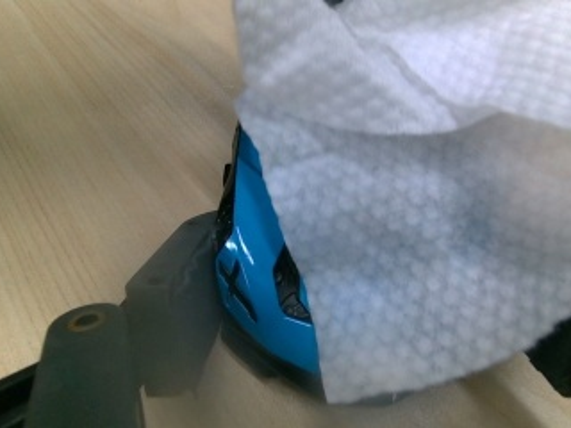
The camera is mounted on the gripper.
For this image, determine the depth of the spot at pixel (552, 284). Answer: 63 mm
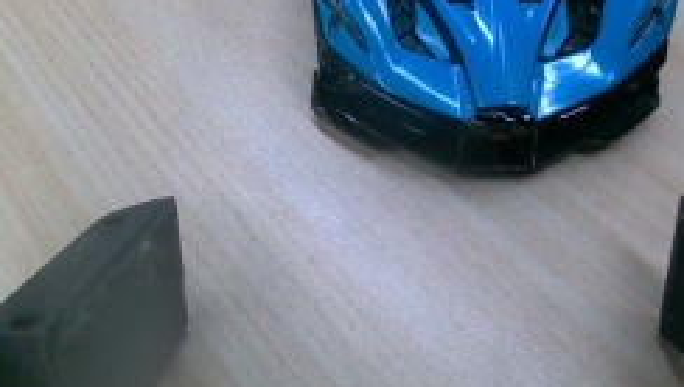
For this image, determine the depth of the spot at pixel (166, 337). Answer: 87 mm
